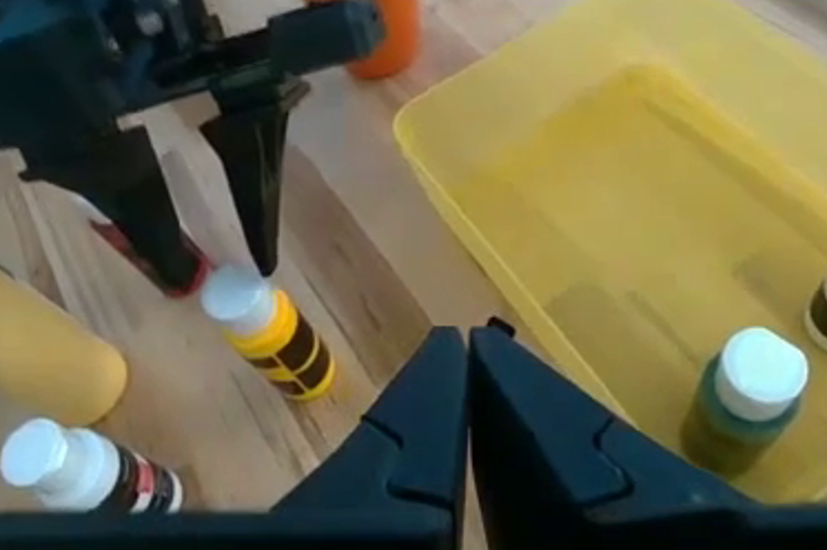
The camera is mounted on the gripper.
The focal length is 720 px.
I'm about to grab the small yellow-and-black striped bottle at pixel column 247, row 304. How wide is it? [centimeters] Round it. Best guess: 3 cm.
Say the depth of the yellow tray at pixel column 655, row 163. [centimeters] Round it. Looks like 41 cm.
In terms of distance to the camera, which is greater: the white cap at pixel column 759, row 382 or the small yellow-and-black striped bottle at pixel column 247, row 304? I think the small yellow-and-black striped bottle.
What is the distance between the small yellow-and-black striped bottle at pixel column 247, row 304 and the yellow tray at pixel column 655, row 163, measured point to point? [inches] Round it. Roughly 10 in in a straight line.
